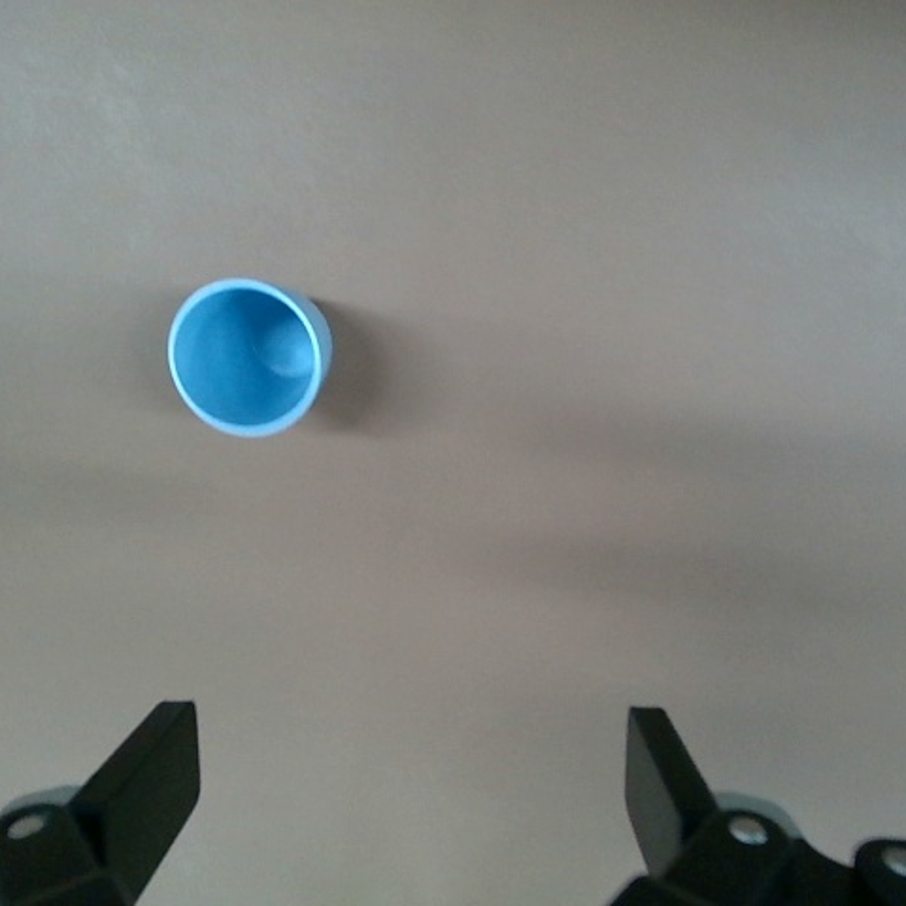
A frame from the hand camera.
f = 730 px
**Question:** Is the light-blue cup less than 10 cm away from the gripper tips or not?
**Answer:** No

